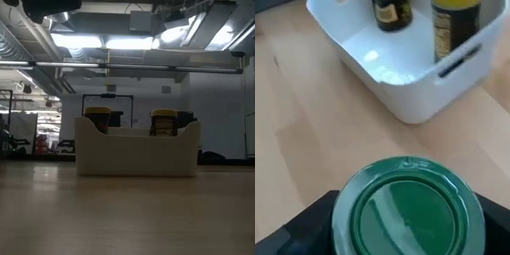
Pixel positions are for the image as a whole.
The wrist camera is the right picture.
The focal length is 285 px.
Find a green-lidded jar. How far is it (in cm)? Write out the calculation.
Pixel: (408, 224)
Edge pixels: (332, 233), (485, 233)
Size in pixels = 485 − 332 = 153 px
Real size ≈ 4.2 cm
Distance = focal length × real size ÷ size in pixels = 285 × 4.2 ÷ 153 = 7.8 cm
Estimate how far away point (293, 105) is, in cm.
37.7
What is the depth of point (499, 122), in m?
0.29
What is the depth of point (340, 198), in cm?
8.4
